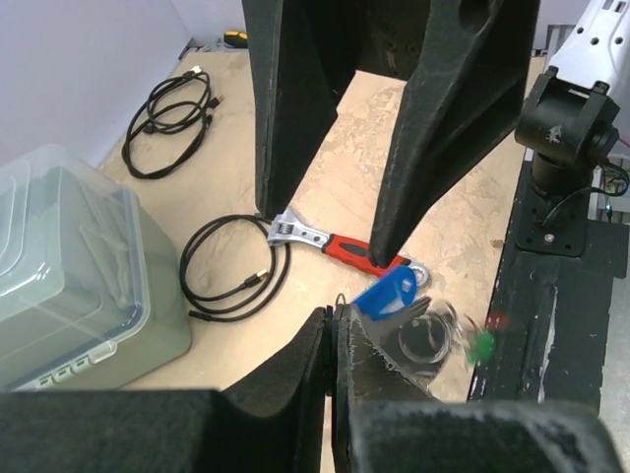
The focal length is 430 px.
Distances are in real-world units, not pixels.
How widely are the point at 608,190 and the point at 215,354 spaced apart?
0.497 metres

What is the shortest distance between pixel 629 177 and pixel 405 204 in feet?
1.513

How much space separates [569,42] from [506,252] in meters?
0.219

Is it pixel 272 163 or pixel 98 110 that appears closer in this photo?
pixel 272 163

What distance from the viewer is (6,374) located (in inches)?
17.17

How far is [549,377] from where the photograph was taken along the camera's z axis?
0.379 meters

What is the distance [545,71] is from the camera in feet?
1.219

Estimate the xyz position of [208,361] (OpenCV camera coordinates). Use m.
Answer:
(-0.126, 0.149, 0.523)

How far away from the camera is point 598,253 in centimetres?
42.0

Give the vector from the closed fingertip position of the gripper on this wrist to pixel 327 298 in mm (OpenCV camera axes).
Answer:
(7, 49, 364)

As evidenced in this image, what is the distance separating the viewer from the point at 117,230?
495mm

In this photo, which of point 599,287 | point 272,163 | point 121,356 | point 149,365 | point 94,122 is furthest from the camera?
point 94,122

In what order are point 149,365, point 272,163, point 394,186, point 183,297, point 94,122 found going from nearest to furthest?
point 394,186, point 272,163, point 149,365, point 183,297, point 94,122

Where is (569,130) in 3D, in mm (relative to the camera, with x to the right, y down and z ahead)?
(230, -96, 360)

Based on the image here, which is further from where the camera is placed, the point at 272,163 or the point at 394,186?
the point at 272,163

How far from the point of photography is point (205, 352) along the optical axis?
0.530 metres

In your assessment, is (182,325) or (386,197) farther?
(182,325)

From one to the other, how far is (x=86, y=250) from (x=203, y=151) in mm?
345

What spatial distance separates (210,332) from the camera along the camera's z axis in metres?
0.543

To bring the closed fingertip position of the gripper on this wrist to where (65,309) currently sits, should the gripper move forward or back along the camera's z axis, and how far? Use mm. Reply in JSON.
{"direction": "forward", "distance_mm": 254}

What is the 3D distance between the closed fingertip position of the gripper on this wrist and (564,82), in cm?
34.6

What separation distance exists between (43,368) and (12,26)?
544 millimetres

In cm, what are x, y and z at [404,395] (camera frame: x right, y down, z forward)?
(1.6, 2.8, 7.4)

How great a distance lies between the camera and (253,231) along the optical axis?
60.4 centimetres

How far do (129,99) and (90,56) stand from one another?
0.099 m

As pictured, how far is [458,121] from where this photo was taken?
0.129 meters

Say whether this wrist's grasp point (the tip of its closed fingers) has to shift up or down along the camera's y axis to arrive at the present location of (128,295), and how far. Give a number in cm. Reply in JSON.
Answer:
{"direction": "down", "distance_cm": 3.4}
